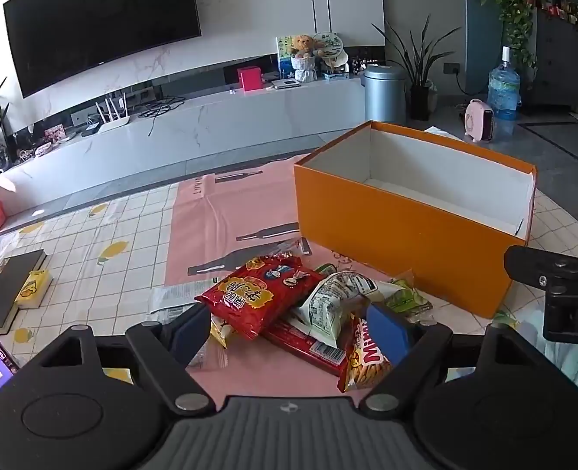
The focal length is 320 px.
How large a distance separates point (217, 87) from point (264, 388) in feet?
6.296

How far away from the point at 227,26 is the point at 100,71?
2.652 feet

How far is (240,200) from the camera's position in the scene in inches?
22.02

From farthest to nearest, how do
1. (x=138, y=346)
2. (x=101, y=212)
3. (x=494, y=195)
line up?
1. (x=101, y=212)
2. (x=494, y=195)
3. (x=138, y=346)

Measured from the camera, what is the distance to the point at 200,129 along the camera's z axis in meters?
1.688

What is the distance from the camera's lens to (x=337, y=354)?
0.298 meters

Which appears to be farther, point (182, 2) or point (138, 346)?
point (182, 2)

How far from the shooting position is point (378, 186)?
0.563 meters

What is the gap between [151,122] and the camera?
5.195 feet

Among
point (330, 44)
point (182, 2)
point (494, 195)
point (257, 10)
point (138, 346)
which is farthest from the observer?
point (330, 44)

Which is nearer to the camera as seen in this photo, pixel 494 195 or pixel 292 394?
pixel 292 394

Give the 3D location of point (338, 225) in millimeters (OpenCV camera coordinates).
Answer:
(62, -13, 406)

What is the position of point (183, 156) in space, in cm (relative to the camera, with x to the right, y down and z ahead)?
(-60.2, -44.5, 174.5)

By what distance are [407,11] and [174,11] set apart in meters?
1.498

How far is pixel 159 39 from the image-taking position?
4.760ft

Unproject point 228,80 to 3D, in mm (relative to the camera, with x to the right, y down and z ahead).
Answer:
(-377, -956, 1822)

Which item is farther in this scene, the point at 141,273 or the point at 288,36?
the point at 288,36

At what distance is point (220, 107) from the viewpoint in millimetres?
1648

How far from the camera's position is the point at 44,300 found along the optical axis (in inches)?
16.23

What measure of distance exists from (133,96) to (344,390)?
199.3 cm

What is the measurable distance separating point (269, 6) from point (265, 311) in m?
1.884

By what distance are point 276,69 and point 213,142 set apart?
632 millimetres

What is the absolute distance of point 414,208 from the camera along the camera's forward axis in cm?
31.5
